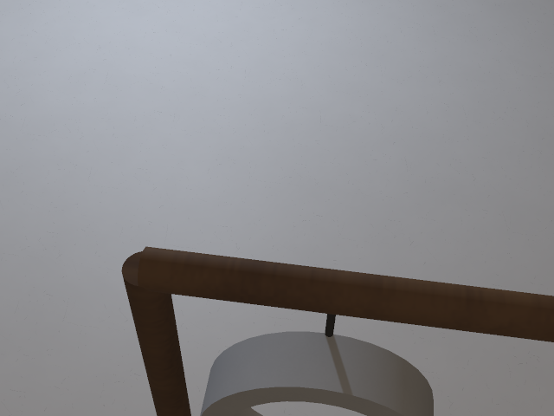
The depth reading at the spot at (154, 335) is 0.274 m.
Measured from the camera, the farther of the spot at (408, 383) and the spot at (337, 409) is the spot at (337, 409).
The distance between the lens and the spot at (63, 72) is 1.099 m.
